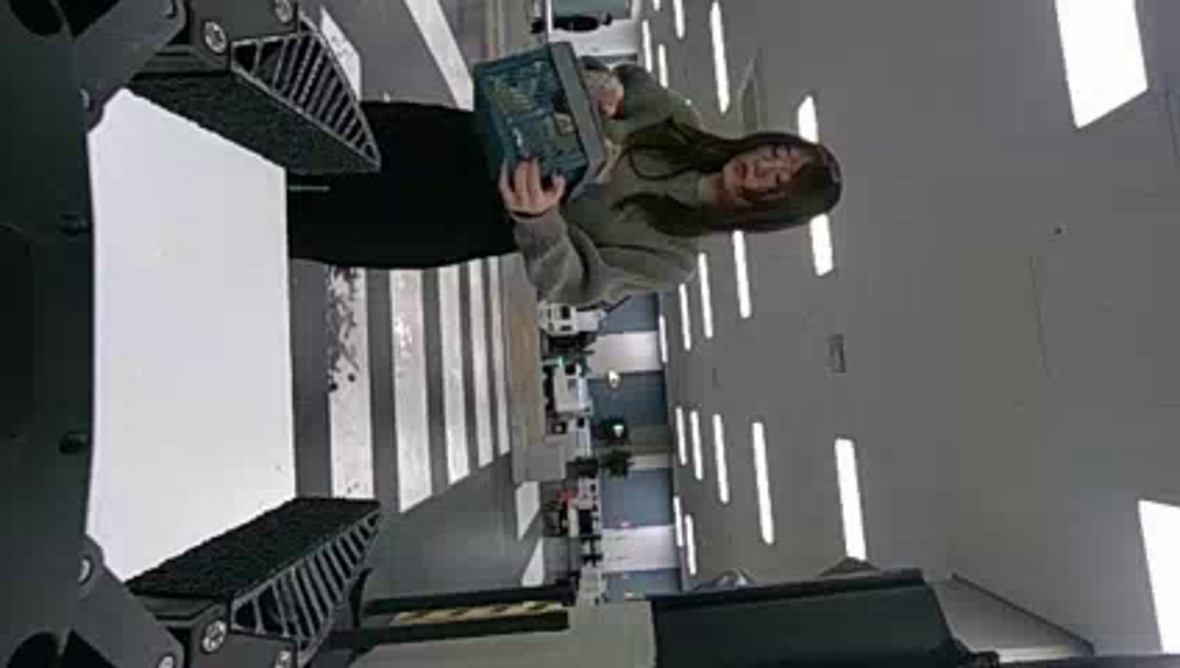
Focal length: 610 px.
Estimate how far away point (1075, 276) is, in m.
2.025
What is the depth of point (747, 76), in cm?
583.8
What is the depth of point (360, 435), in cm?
264.5
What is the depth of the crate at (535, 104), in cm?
103.1
